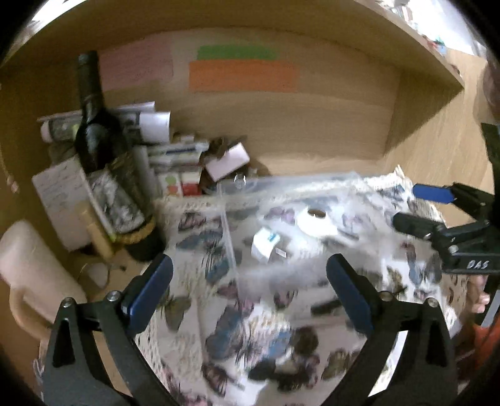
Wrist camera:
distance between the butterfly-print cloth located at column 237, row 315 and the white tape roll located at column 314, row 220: 172 mm
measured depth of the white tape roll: 275 mm
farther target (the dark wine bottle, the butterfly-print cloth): the butterfly-print cloth
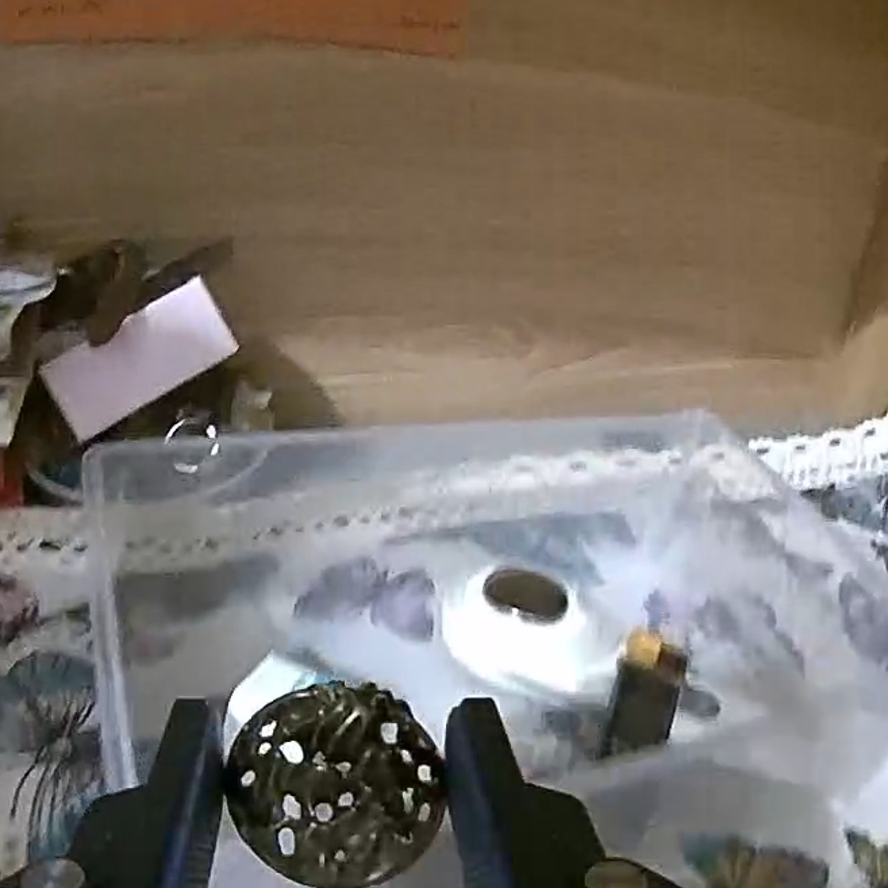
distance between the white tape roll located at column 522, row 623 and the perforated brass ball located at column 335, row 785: 174 mm
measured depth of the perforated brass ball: 110 mm
